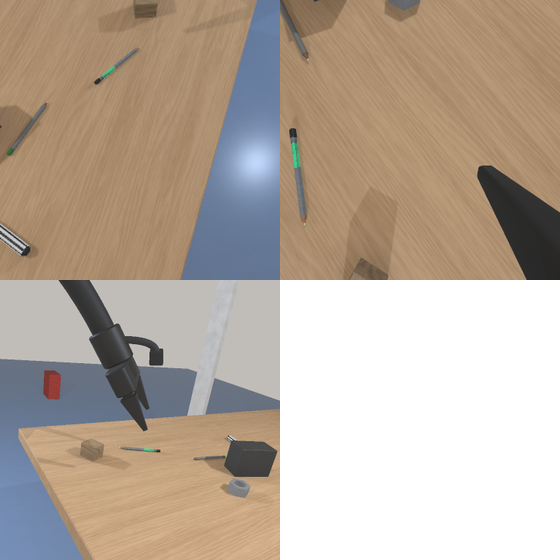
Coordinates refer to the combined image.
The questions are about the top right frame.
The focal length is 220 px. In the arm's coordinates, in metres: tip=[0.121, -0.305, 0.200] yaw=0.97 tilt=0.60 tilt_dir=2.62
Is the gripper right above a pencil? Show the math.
Pencil: at (298, 175)
Where the gripper would land, going straight down: (391, 173)
Gap right in the image ~ -0.100 m
Gap up in the image ~ 0.001 m
Image right, in the arm's axes = (cos(yaw), sin(yaw)) = (cos(0.97), sin(0.97)) = (0.565, 0.825)
Image up, in the arm's axes = (-sin(yaw), cos(yaw)) = (-0.825, 0.565)
Move = gap right * image right + gap up * image up = -0.100 * (0.565, 0.825) + 0.001 * (-0.825, 0.565) = (-0.057, -0.082) m
Goal = tip + move = (0.121, -0.305) + (-0.057, -0.082) = (0.064, -0.387) m
Length of the move = sqrt((-0.057)**2 + (-0.082)**2) = 0.100 m
Lined up (within 0.02 m)? 0.100 >= 0.02, so no
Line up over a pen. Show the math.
Pen: at (292, 28)
Where the gripper would land, going straight down: (391, 173)
Gap right in the image ~ -0.116 m
Gap up in the image ~ 0.175 m
Image right, in the arm's axes = (cos(yaw), sin(yaw)) = (cos(0.97), sin(0.97)) = (0.565, 0.825)
Image up, in the arm's axes = (-sin(yaw), cos(yaw)) = (-0.825, 0.565)
Move = gap right * image right + gap up * image up = -0.116 * (0.565, 0.825) + 0.175 * (-0.825, 0.565) = (-0.210, 0.003) m
Goal = tip + move = (0.121, -0.305) + (-0.210, 0.003) = (-0.089, -0.302) m
Length of the move = sqrt((-0.210)**2 + 0.003**2) = 0.210 m
Lined up before the move (within 0.02 m)? 0.210 >= 0.02, so no
